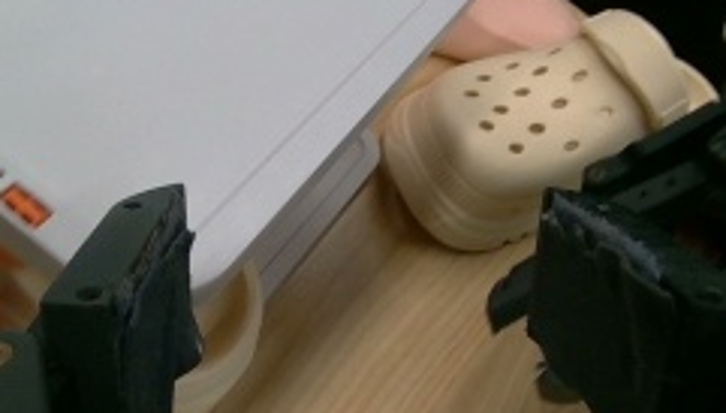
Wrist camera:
the spot at <308, 230> camera range:
33.3 centimetres
nearer the camera, the spot at <233, 70> or the spot at <140, 357>:
the spot at <140, 357>
closest to lens, the spot at <356, 88> or the spot at <317, 284>:
the spot at <356, 88>
the spot at <82, 275> vs the spot at <55, 13> closest:
the spot at <82, 275>
Euclidean distance the spot at <55, 13> to the spot at <140, 357>:
10.0 centimetres
